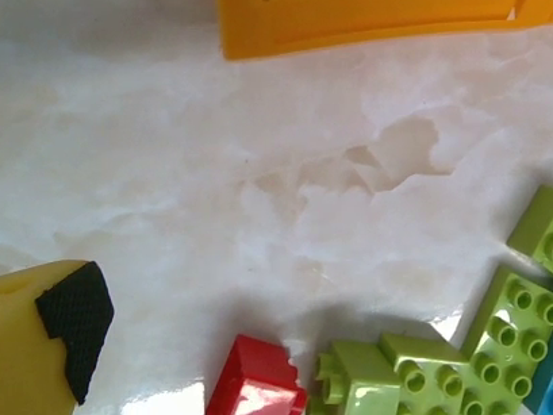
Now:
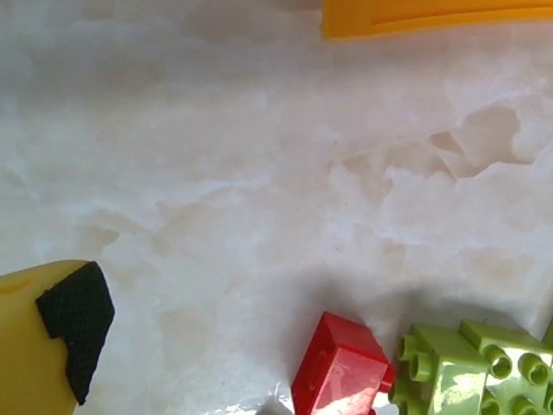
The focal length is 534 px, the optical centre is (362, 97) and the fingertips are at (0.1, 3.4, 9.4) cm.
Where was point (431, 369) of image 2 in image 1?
[344, 391]
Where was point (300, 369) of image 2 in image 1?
[213, 395]
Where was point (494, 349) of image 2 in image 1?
[409, 365]
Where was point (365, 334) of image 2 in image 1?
[281, 356]
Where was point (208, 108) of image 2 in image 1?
[107, 131]
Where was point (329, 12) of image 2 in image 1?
[226, 34]
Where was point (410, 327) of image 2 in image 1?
[328, 345]
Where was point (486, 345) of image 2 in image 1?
[401, 361]
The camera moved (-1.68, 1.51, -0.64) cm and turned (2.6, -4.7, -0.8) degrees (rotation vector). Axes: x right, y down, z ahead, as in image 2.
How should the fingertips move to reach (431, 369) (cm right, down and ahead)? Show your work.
Same point in image 1: (344, 391)
Lens distortion: small
With the camera's turn undone = (344, 391) rotated by (-2.6, 4.7, 0.8) degrees = (384, 424)
Parallax in y = 424 - 369 = 55 px
Pixels from centre = 424 - 97 = 327 px
Depth = (focal length * move down - pixels from centre * move ahead) / parallax = (534 * 1.51 - 327 * (-0.64)) / 55 = (806.34 - (-209.28)) / 55 = 1015.62 / 55 = 18.5 cm
Right of the camera = (x - centre x) * depth / focal length = (431 - 362) * 18.5 / 534 = 2.4 cm
Down from the camera = (y - centre y) * depth / focal length = (369 - 97) * 18.5 / 534 = 9.4 cm
Offset = (right, down, depth) - fingertips = (2.4, 9.4, 18.5) - (0.1, 3.4, 9.4) = (2.3, 6.0, 9.1) cm
If I closed now, would that point be between the fingertips? no
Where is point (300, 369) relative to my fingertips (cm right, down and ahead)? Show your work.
Same point in image 1: (213, 395)
Lens distortion: small
With the camera's turn undone = (213, 395) rotated by (-2.6, 4.7, 0.8) degrees = (252, 419)
Parallax in y = 419 - 369 = 50 px
Pixels from centre = 419 - 97 = 322 px
Depth = (focal length * move down - pixels from centre * move ahead) / parallax = (534 * 1.51 - 322 * (-0.64)) / 50 = (806.34 - (-206.08)) / 50 = 1012.42 / 50 = 20.2 cm
Right of the camera = (x - centre x) * depth / focal length = (300 - 362) * 20.2 / 534 = -2.3 cm
Down from the camera = (y - centre y) * depth / focal length = (369 - 97) * 20.2 / 534 = 10.3 cm
Offset = (right, down, depth) - fingertips = (-2.3, 10.3, 20.2) - (0.1, 3.4, 9.4) = (-2.4, 6.9, 10.8) cm
If I closed now, would that point be between the fingertips? no
